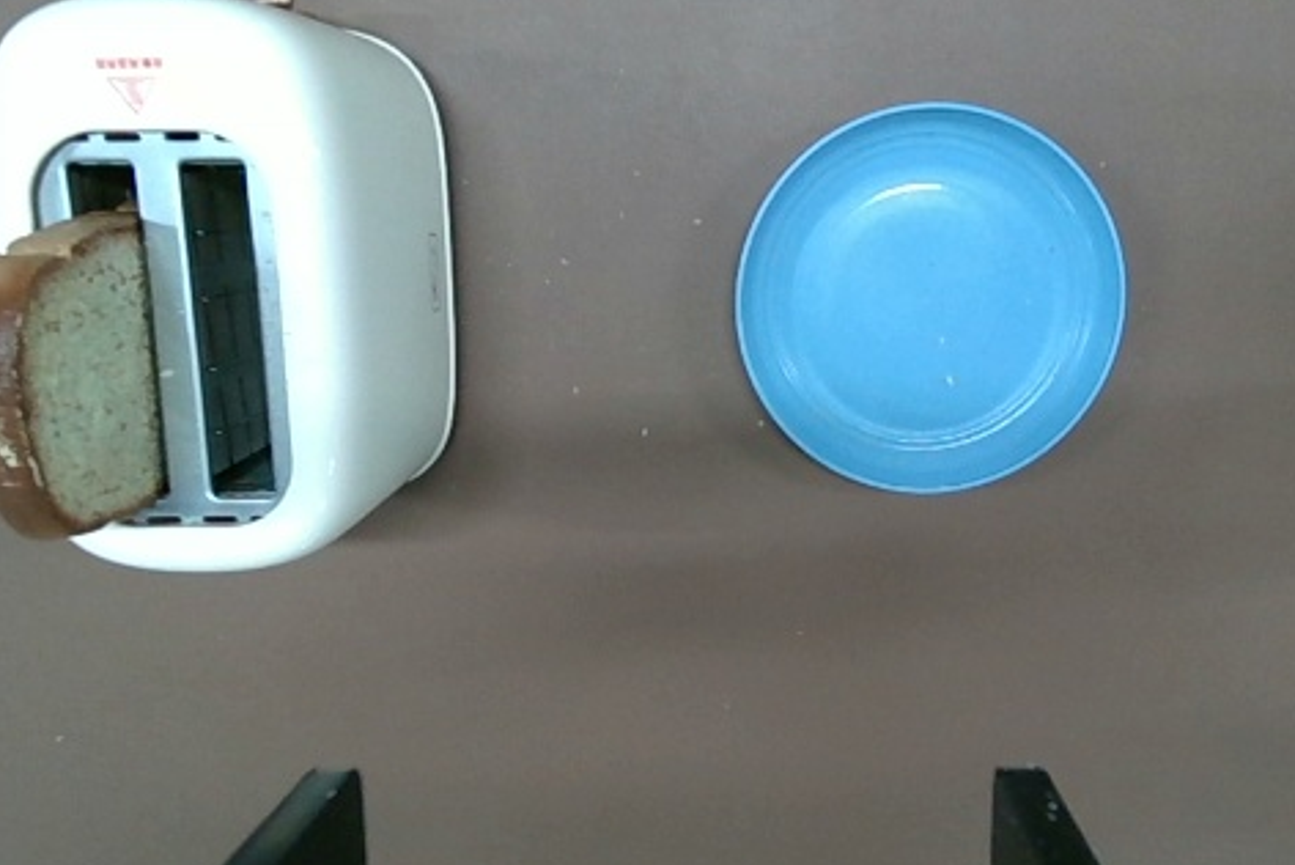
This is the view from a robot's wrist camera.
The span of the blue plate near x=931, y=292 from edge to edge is 200 mm.
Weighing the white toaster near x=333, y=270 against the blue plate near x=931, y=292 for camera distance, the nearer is the white toaster.
